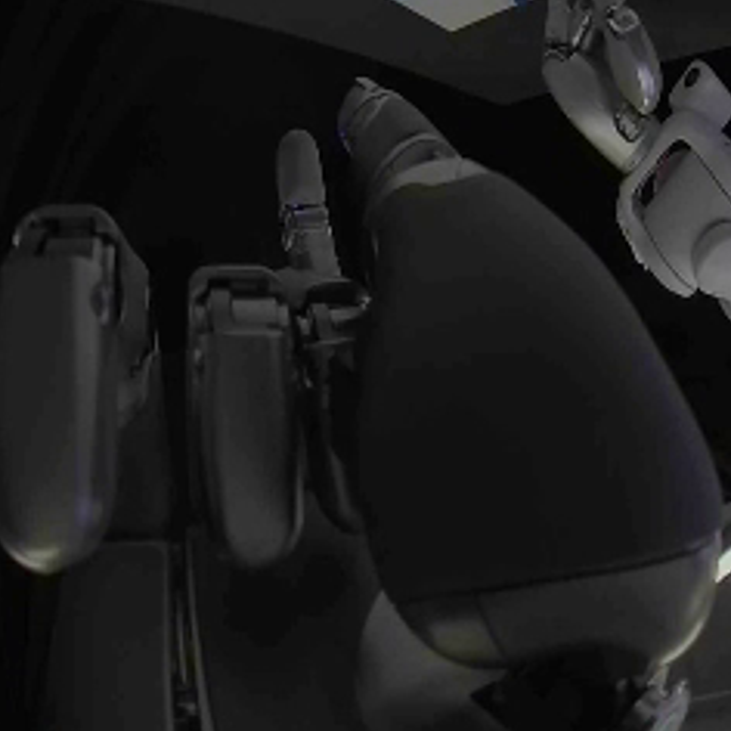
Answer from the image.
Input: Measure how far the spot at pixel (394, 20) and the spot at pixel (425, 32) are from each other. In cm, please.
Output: 6.0 cm.
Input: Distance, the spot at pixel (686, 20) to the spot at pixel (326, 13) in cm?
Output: 49.8 cm.
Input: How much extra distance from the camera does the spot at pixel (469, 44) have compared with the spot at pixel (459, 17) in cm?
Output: 8.4 cm.
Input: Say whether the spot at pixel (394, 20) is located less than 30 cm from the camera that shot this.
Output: No.
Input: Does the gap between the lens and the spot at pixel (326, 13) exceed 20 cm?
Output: Yes.
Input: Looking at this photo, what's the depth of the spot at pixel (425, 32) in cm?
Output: 42.4 cm.
